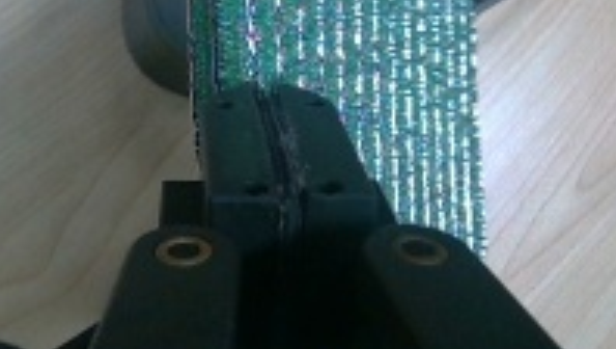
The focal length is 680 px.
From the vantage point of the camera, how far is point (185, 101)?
0.227 metres

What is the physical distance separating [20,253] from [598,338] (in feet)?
0.714

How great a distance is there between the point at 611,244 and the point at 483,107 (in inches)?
2.97

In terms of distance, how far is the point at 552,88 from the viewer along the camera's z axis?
28.5 centimetres

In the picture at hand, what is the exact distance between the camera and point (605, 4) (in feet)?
0.980

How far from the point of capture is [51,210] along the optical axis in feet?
0.682

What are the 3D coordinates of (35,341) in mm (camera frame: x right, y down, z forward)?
(-85, 52, 204)

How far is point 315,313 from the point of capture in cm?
8.7

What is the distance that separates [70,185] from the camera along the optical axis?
8.29 inches

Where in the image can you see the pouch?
(350, 42)

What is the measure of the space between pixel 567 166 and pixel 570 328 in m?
0.062

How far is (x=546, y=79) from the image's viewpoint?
284 mm

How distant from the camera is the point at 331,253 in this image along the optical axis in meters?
0.085

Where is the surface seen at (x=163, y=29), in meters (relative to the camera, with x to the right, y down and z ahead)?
(-0.047, -0.047, 0.212)

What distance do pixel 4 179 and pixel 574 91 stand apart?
22.1 cm
